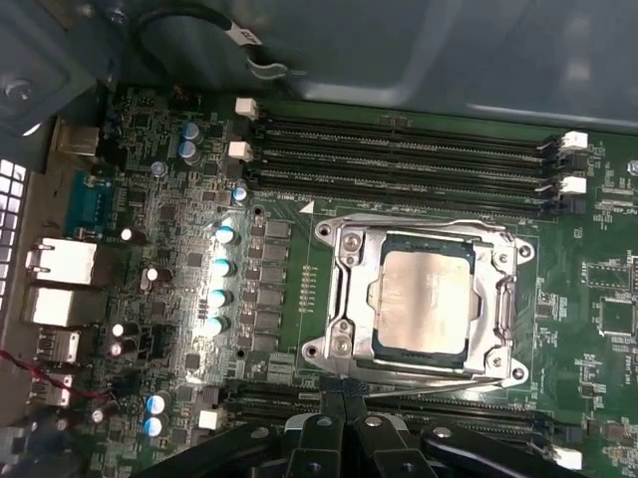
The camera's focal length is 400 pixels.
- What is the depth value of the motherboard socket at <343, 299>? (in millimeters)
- 179 millimeters
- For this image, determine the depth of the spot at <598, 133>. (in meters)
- 0.193 meters
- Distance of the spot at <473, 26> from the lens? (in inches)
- 5.2 inches
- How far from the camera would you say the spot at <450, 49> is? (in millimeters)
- 147 millimeters
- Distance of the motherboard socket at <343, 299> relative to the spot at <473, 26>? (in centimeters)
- 11.7 centimeters
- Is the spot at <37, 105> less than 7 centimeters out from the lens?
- no
